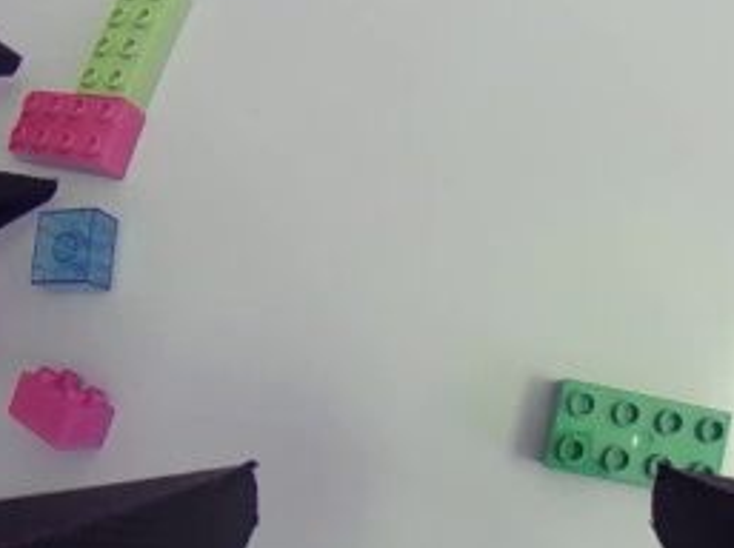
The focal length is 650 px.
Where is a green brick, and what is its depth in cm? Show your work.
Position in the image: (624, 432)
Edges: (628, 481), (645, 397)
Size in pixels = sqrt((645 - 628)^2 + (481 - 397)^2) = 86 px
Real size: about 2.9 cm
Distance from the camera = focal length * real size / size in pixels = 650 * 2.9 / 86 = 21.9 cm
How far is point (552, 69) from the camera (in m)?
0.255
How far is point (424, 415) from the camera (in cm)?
23.6
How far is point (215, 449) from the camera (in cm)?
23.6
